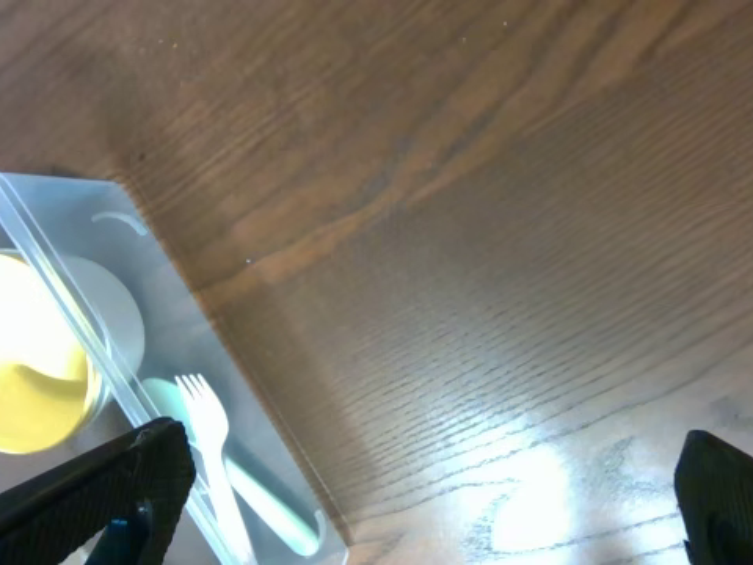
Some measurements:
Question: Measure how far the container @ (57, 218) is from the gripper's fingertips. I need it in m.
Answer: 0.308 m

